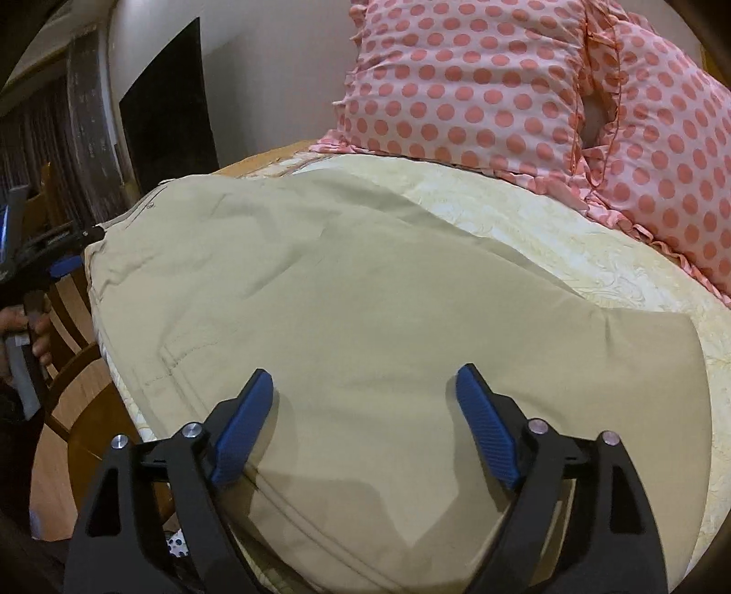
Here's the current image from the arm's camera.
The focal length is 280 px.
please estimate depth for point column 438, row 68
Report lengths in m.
approximately 0.319 m
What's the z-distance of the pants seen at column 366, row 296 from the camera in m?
approximately 0.168 m
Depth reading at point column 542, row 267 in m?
approximately 0.181 m
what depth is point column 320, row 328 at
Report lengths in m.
approximately 0.153 m
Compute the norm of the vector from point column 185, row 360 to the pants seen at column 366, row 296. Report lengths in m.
approximately 0.116 m
